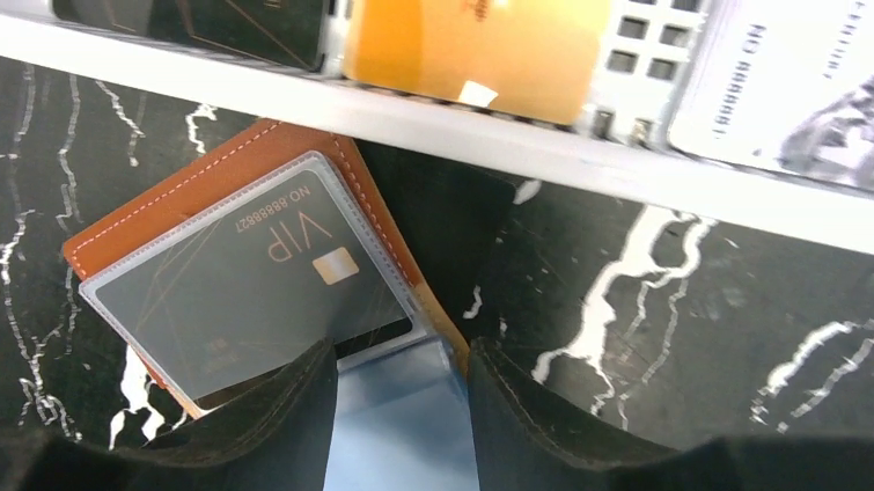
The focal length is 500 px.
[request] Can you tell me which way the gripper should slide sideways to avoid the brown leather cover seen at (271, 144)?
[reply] Right.
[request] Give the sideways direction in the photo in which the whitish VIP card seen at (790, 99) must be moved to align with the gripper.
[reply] Left.
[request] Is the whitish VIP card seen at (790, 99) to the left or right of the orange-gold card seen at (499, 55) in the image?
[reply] Right.
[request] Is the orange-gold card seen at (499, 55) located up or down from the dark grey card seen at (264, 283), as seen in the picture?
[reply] Up.
